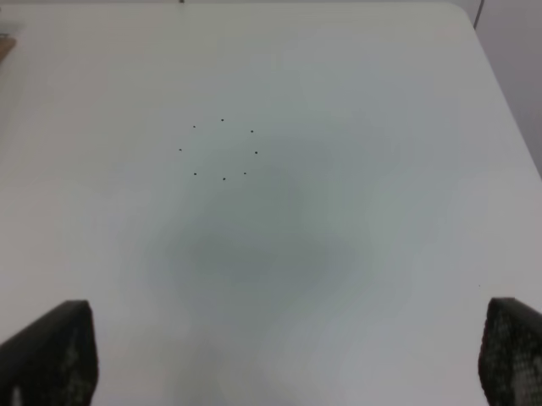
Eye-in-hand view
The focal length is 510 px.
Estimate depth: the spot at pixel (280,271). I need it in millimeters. 437
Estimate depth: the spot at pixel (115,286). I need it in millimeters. 423
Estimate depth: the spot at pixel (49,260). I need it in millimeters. 437
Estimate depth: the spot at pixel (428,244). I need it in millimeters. 462
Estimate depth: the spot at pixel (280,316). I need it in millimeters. 411
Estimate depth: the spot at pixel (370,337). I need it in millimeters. 402
